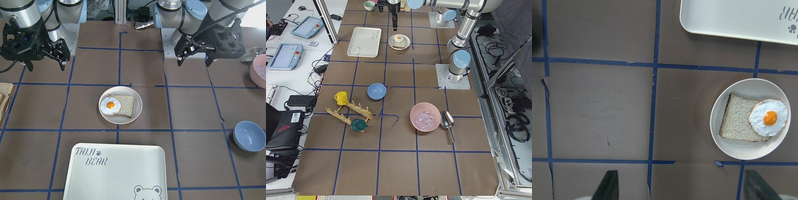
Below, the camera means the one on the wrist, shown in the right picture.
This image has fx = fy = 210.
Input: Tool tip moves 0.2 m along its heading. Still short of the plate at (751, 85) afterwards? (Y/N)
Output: Y
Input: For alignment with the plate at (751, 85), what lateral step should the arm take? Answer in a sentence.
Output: The side-to-side move that centers the gripper on the plate at (751, 85) is 192 mm to the right.
